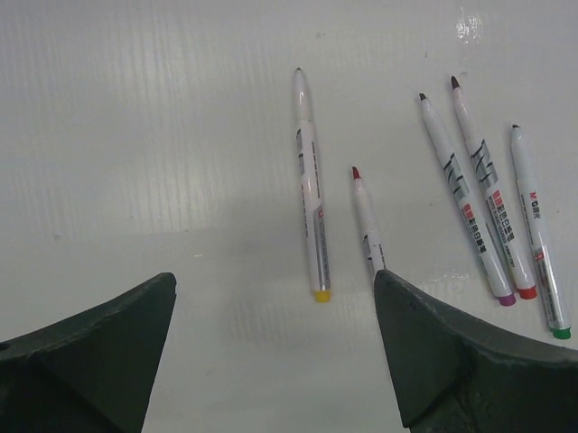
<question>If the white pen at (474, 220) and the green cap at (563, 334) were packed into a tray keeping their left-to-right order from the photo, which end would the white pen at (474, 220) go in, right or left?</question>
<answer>Left.</answer>
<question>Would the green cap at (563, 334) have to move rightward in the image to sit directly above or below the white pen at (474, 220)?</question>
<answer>No.</answer>
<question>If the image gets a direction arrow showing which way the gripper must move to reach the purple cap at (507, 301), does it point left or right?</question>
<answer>Right.</answer>
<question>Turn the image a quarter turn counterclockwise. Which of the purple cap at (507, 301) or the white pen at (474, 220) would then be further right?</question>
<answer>The purple cap.</answer>
